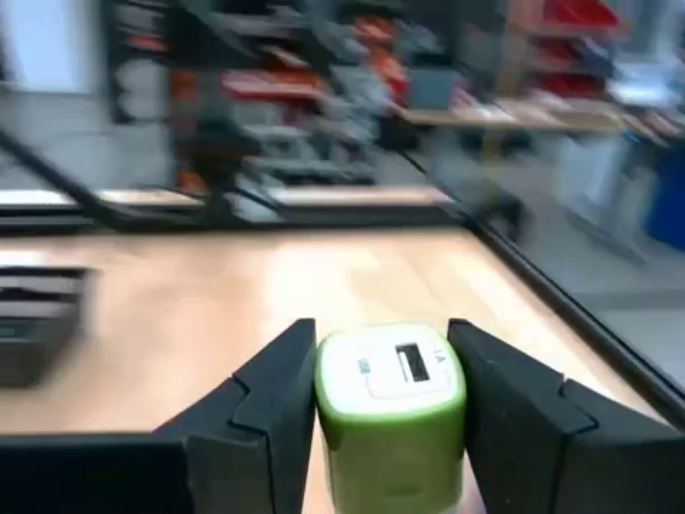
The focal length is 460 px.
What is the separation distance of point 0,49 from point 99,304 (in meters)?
5.29

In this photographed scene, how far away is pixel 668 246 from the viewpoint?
9.230 feet

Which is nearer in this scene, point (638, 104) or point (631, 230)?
point (638, 104)

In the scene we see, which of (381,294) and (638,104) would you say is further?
(638,104)

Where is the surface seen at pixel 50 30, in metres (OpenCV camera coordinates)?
(-2.783, -2.154, 4.320)

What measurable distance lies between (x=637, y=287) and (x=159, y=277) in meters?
2.46

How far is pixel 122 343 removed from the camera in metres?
0.40

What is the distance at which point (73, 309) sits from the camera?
1.209 ft

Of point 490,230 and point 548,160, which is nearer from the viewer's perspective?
point 490,230

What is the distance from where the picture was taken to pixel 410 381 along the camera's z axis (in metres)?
0.09

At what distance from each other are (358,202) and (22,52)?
16.906 feet

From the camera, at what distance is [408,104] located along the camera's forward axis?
82.69 inches

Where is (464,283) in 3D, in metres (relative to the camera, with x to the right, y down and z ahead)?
(0.141, 0.031, 0.538)

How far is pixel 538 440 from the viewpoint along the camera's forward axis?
0.211ft

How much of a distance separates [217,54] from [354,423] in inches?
12.30

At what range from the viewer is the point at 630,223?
3117 millimetres

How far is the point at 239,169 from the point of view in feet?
2.00
